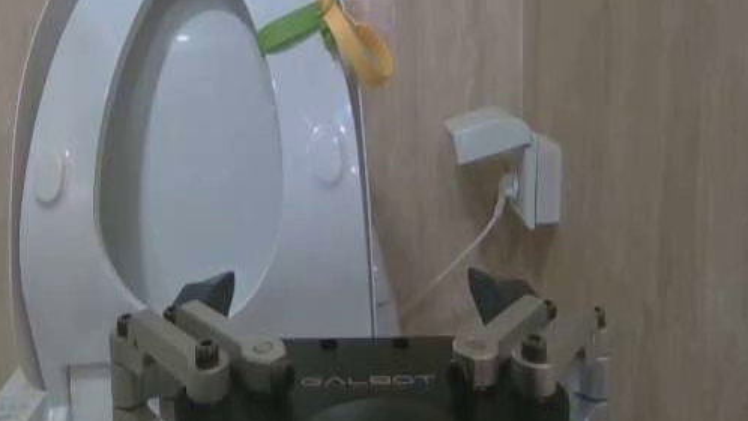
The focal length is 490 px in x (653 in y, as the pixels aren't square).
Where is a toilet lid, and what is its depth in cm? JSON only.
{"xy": [182, 158], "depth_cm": 55.2}
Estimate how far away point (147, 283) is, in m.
0.54
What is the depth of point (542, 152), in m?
0.71
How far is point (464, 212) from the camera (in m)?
0.82
